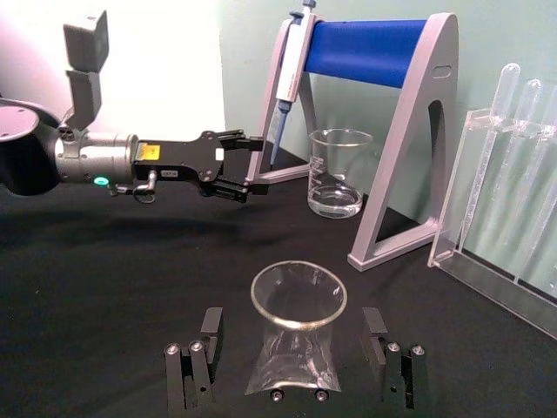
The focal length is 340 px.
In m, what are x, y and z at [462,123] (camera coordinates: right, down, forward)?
(0.232, -0.107, 0.424)

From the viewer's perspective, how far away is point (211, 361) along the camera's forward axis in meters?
0.13

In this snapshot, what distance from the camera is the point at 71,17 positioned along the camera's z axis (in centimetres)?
26.0

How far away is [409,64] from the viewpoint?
0.35 meters

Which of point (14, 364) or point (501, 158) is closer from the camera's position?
point (14, 364)

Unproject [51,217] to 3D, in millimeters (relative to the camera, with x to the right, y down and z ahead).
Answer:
(-344, 12, 521)

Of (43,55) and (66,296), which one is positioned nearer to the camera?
(66,296)

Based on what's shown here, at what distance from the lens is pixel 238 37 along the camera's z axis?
89.2cm

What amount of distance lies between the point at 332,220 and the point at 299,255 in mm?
104

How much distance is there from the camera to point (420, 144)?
0.48 m

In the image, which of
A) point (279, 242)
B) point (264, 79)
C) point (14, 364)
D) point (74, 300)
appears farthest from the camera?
point (264, 79)

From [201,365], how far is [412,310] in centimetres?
28.3

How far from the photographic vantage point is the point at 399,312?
1.143 feet

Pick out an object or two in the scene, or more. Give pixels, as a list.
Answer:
- flask (291, 370)

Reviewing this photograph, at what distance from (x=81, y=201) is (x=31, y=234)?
10.4cm

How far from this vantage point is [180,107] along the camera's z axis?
104.1 cm

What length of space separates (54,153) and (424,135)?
0.45 metres

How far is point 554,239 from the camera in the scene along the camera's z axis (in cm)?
35.2
